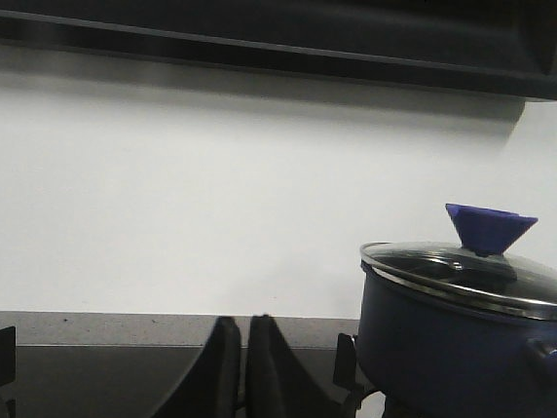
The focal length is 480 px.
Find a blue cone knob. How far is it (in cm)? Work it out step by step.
Location: (490, 225)
Edge pixels: (485, 256), (492, 210)
Size in pixels = sqrt((492 - 485)^2 + (256 - 210)^2) = 47 px
True size ≈ 3.4 cm
Distance from the camera = focal length * true size / size in pixels = 480 * 3.4 / 47 = 34.7 cm
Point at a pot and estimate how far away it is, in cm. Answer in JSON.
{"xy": [459, 351], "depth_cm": 29.6}
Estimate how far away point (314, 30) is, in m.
0.517
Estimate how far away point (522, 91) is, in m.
0.549
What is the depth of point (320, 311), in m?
0.639
